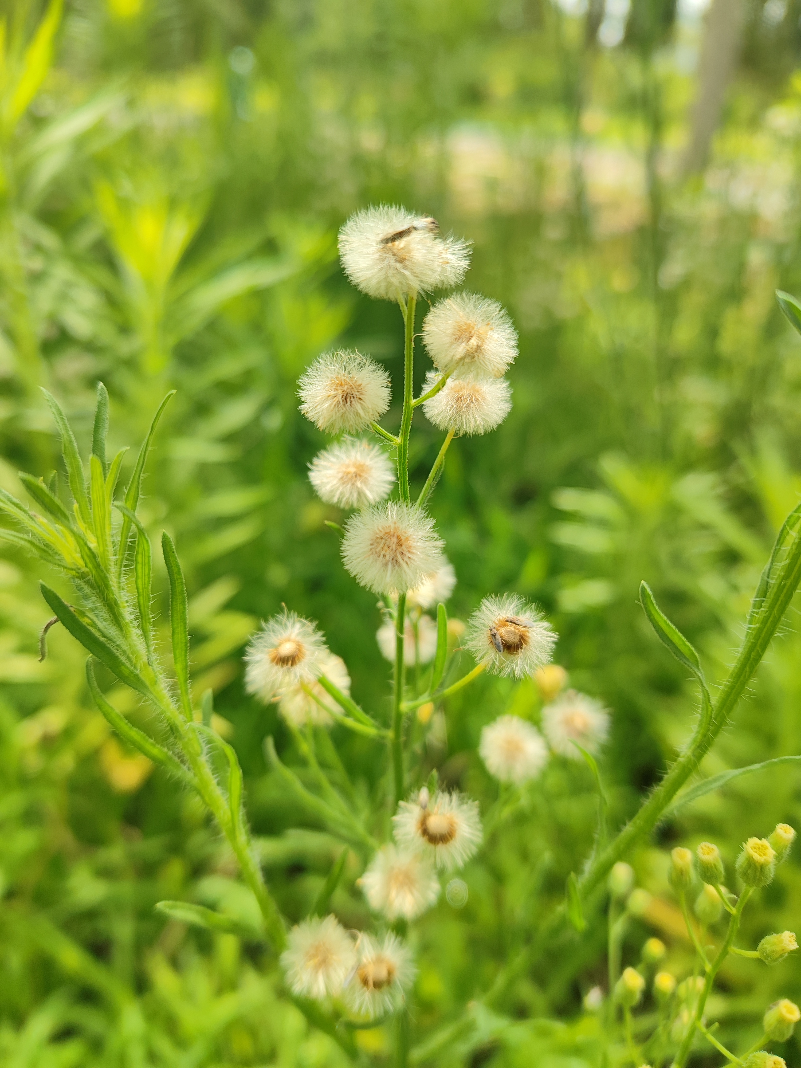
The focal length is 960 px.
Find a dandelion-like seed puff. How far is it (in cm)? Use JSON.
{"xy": [400, 253], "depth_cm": 12.4}
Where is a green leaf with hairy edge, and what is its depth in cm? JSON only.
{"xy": [179, 621], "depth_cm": 13.6}
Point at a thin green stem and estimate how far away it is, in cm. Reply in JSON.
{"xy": [399, 701], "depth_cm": 14.3}
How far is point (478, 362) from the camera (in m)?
0.13
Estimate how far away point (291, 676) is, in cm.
14.3
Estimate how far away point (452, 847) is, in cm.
13.9
